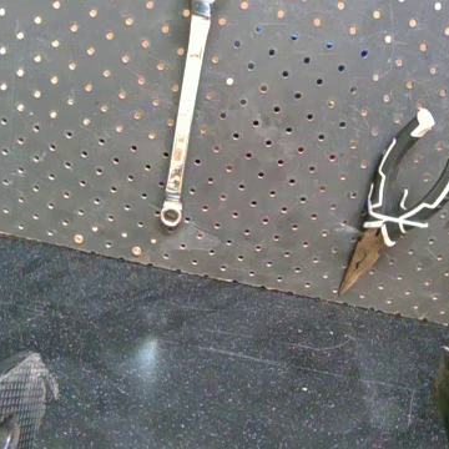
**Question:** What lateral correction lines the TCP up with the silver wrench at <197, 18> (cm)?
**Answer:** left by 3.7 cm

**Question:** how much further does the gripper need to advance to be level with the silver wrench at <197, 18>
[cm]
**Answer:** ~23.6 cm

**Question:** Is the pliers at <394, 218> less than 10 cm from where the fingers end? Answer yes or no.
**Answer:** no

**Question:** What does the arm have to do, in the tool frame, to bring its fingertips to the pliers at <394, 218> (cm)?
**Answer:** right by 11.3 cm; down by 6.0 cm; forward by 21.8 cm

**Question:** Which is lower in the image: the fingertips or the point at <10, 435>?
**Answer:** the point at <10, 435>

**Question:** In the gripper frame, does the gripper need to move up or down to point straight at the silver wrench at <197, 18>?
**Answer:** up

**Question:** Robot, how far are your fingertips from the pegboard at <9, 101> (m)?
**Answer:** ~0.309 m

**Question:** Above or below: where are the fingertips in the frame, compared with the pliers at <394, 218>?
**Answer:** below

